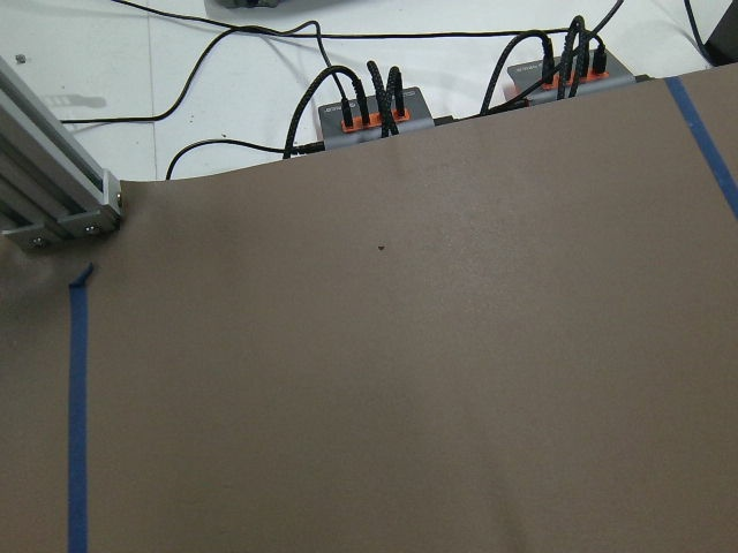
deeper object, pixel (517, 58) vs pixel (527, 342): Pixel (517, 58).
camera depth of pixel (422, 281): 12.4 inches.
pixel (449, 380) vs pixel (567, 51) farther: Pixel (567, 51).
